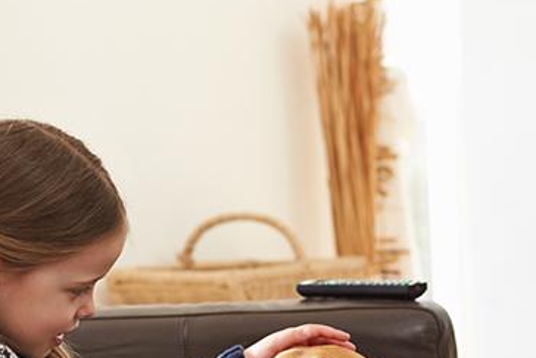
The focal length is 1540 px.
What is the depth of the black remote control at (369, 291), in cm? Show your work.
Opposite edges: (295, 289), (427, 289)
Physical span parallel to the image plane ≈ 19.2 cm
Span in pixels = 427 − 295 = 132 px
Distance from the camera = focal length × physical span ÷ span in pixels = 1540 × 19.2 ÷ 132 = 224.0 cm
